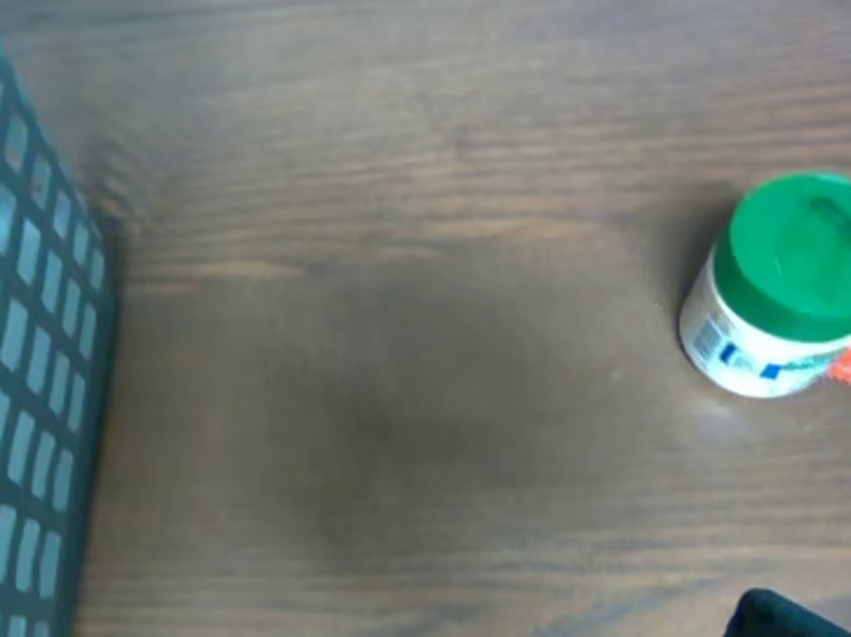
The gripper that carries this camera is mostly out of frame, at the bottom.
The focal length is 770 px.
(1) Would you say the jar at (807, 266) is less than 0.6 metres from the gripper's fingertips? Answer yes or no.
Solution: yes
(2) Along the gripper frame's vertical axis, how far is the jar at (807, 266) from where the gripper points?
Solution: 0.022 metres down
